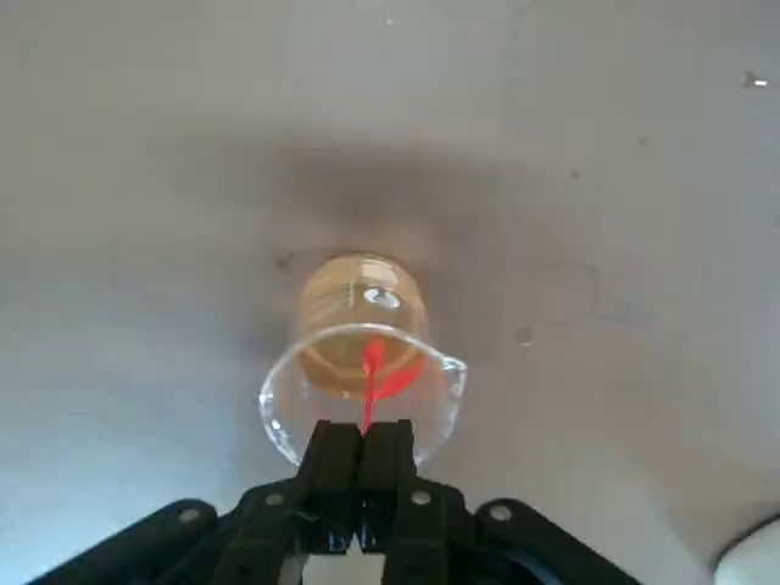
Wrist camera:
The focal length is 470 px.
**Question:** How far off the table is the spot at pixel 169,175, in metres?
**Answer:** 0.000

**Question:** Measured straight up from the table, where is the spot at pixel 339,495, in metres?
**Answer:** 0.170

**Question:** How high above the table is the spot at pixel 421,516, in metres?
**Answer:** 0.181

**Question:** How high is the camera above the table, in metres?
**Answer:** 0.248

